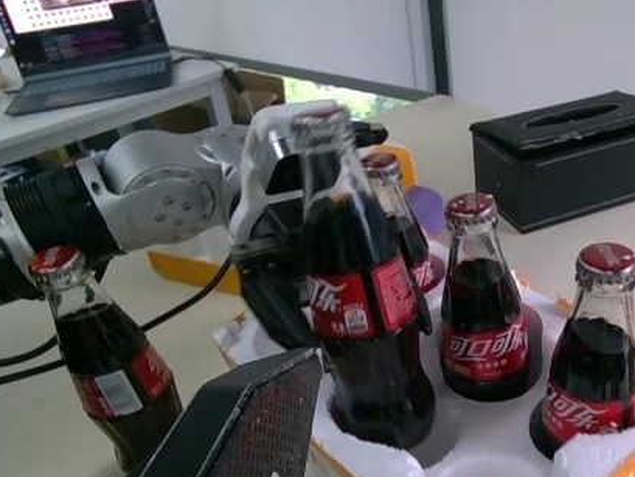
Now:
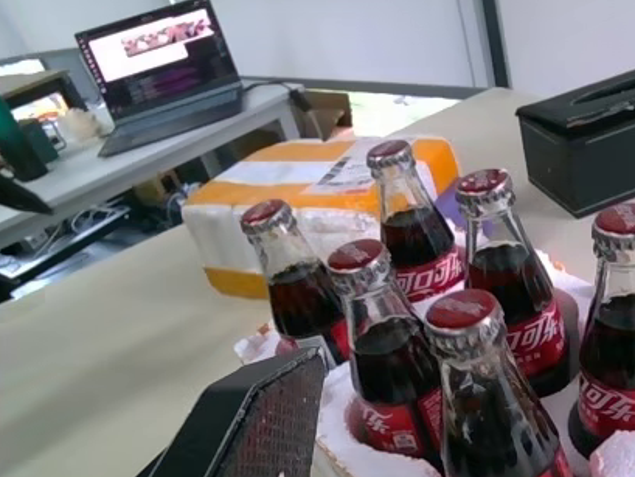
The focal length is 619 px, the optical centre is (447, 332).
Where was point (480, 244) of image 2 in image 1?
[459, 259]
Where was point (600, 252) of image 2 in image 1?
[580, 282]
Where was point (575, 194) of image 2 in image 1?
[521, 212]
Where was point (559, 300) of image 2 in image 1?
[526, 314]
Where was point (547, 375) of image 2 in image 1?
[510, 380]
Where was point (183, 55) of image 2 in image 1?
[108, 16]
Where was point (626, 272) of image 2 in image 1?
[601, 302]
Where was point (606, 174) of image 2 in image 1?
[551, 195]
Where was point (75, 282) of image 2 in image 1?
out of view
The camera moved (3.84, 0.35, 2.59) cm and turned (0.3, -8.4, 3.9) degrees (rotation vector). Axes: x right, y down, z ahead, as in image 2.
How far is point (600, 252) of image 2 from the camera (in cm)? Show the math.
In image 1: (580, 282)
Lens distortion: small
Corrected for the turn = (580, 282) rotated by (-0.3, 8.4, -3.9) degrees = (675, 271)
Disparity in x = 675 - 600 = 75 px
Pixels from centre = 675 - 447 = 228 px
Depth = (focal length * move right - pixels from centre * move ahead) / disparity = (619 * 3.84 - 228 * 2.59) / 75 = (2376.96 - 590.52) / 75 = 1786.44 / 75 = 23.8 cm
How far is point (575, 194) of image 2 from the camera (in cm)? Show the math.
In image 1: (521, 212)
Lens distortion: small
Corrected for the turn = (521, 212) rotated by (-0.3, 8.4, -3.9) degrees = (607, 204)
Disparity in x = 607 - 575 = 32 px
Pixels from centre = 607 - 447 = 160 px
Depth = (focal length * move right - pixels from centre * move ahead) / disparity = (619 * 3.84 - 160 * 2.59) / 32 = (2376.96 - 414.4) / 32 = 1962.56 / 32 = 61.3 cm
